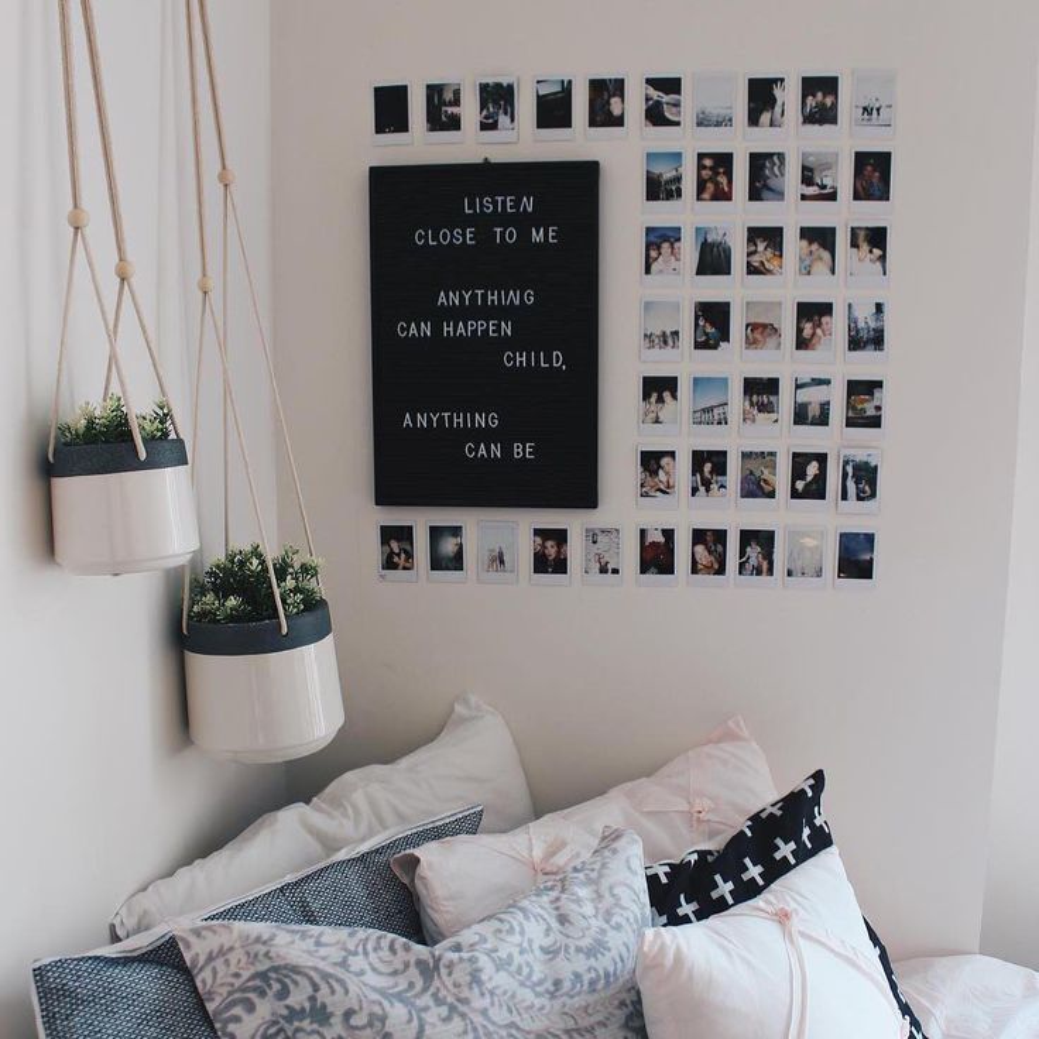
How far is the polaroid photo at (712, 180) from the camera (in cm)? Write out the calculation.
Endpoints: (714, 151), (714, 203)
Actual size: about 8.1 cm
Apparent size = 203 - 151 = 52 px
Focal length: about 1000 px
Depth = focal length * actual size / apparent size = 1000 * 8.1 / 52 = 155.8 cm
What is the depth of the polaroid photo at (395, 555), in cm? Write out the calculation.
Endpoints: (397, 523), (397, 580)
Actual size: about 9.6 cm
Apparent size = 580 - 523 = 57 px
Depth = focal length * actual size / apparent size = 1000 * 9.6 / 57 = 168.4 cm
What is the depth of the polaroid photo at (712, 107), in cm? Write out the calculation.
Endpoints: (715, 72), (715, 132)
Actual size: about 9.3 cm
Apparent size = 132 - 72 = 60 px
Depth = focal length * actual size / apparent size = 1000 * 9.3 / 60 = 155.0 cm
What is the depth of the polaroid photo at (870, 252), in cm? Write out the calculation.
Endpoints: (867, 225), (867, 286)
Actual size: about 9.4 cm
Apparent size = 286 - 225 = 61 px
Depth = focal length * actual size / apparent size = 1000 * 9.4 / 61 = 154.1 cm
